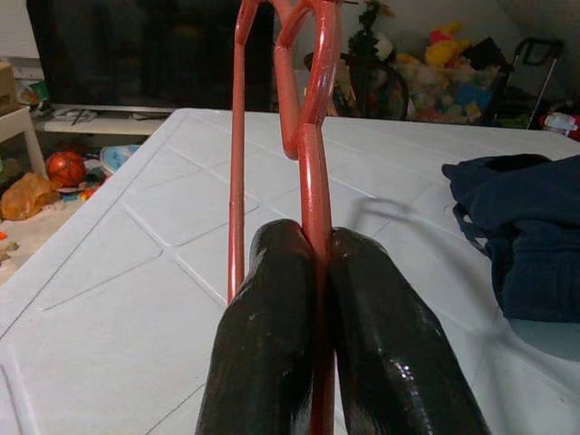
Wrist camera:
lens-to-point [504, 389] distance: 21.0 cm
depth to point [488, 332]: 24.9 cm
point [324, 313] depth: 8.6 cm
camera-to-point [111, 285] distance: 25.9 cm
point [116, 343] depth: 21.5 cm
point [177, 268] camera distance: 28.1 cm
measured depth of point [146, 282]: 26.4 cm
